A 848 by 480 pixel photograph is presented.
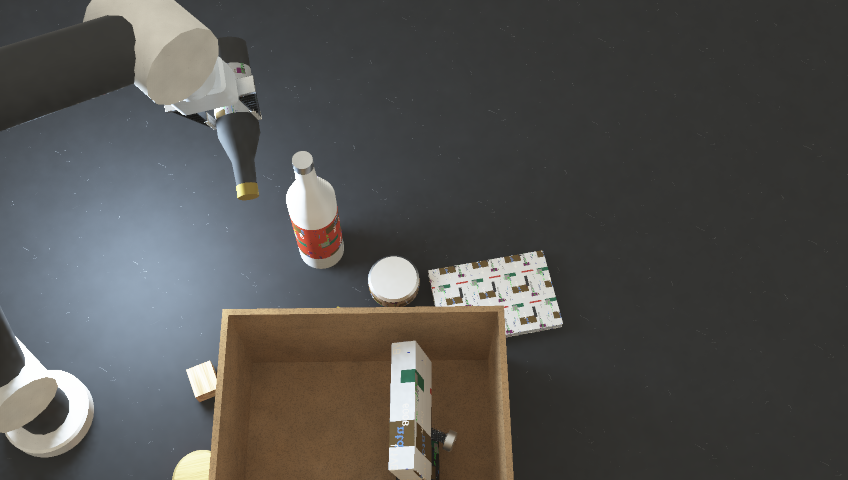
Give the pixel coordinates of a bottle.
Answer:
[314,215]

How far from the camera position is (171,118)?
1.722m

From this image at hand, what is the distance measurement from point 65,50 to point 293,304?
69.9 cm

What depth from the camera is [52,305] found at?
5.125 ft

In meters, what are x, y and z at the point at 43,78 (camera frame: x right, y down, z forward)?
(-0.380, -0.161, 0.933)

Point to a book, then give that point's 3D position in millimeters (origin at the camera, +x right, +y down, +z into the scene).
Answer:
[502,287], at (131, 80, 1563)

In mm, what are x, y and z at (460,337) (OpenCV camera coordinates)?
(56, 149, 1422)

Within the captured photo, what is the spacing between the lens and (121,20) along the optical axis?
1.000 meters

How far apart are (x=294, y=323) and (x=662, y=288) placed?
24.96 inches

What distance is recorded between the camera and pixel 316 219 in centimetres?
142.8

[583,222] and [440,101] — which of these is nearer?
[583,222]

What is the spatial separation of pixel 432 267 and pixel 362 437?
1.028 ft

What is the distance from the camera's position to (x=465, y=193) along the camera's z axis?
5.437 ft

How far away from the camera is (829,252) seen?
5.284 feet

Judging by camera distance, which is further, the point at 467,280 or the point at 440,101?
the point at 440,101

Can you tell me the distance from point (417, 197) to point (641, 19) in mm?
589

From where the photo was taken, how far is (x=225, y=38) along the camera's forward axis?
1.331 meters

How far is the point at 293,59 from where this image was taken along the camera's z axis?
1780 millimetres

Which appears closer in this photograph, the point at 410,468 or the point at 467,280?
the point at 410,468
